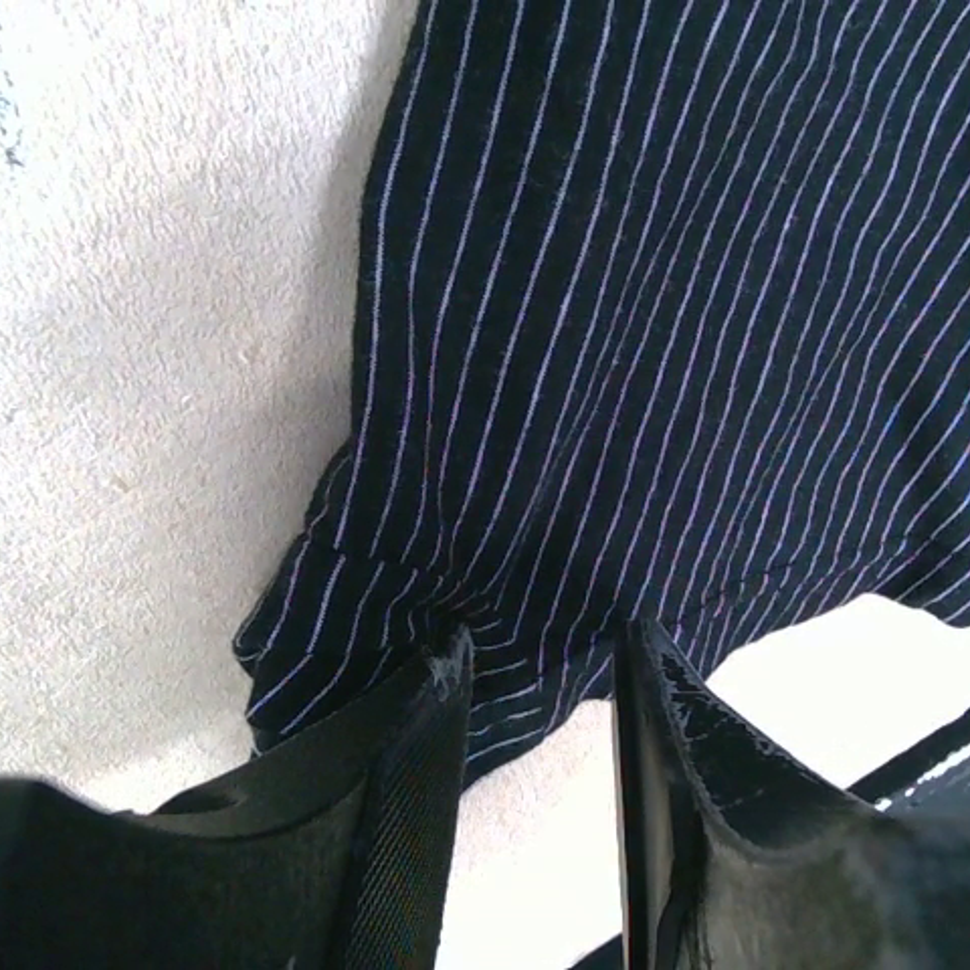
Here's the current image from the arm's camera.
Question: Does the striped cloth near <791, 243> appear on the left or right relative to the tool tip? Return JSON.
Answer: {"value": "right"}

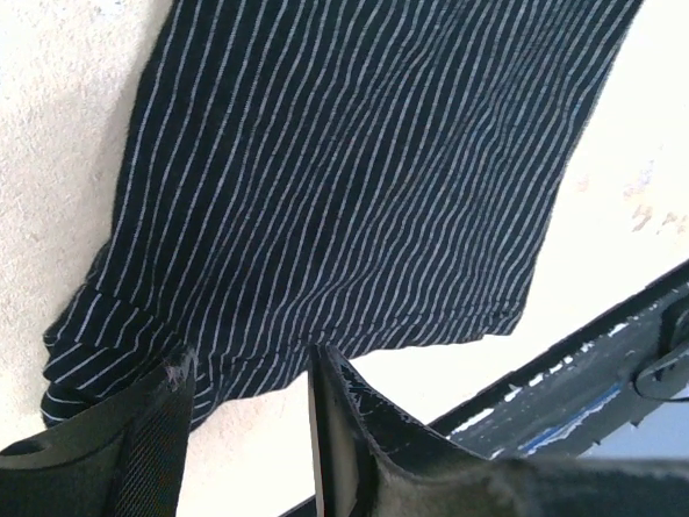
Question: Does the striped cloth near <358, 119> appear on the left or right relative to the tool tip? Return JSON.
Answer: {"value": "right"}

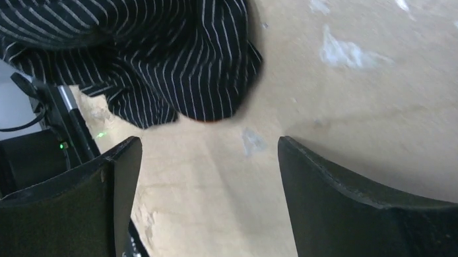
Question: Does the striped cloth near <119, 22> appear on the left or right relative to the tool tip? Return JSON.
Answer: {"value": "left"}

